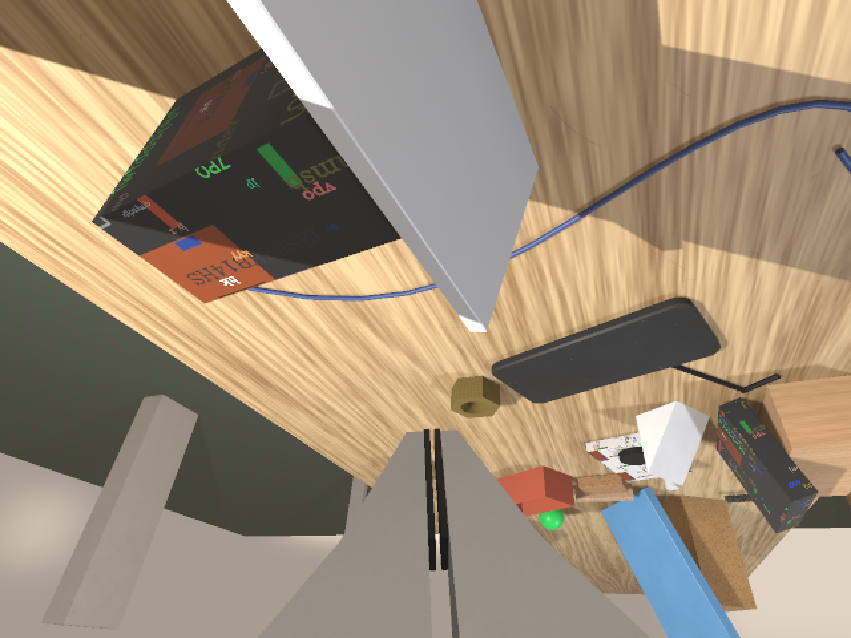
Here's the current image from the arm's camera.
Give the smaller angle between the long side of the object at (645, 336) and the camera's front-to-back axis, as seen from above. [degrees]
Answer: Around 45 deg
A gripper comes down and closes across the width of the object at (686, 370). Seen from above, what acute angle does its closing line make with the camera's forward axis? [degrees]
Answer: Around 25 deg
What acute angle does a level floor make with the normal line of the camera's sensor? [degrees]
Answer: Around 36 deg
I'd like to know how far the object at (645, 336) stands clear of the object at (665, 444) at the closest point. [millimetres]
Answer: Around 74 mm
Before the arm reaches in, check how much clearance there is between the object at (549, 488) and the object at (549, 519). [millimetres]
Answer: Around 65 mm
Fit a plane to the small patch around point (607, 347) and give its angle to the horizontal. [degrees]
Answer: Around 0 deg
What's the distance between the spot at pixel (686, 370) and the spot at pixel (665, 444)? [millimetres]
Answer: Around 88 mm
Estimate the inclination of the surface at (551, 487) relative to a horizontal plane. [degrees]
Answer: Around 90 deg
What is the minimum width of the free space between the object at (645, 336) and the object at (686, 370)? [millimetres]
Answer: Around 4 mm
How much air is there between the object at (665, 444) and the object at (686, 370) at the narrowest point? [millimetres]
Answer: Around 42 mm
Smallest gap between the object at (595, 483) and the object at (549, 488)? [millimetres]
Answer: Around 9 mm
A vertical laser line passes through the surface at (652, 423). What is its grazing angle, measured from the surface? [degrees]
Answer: Around 0 deg
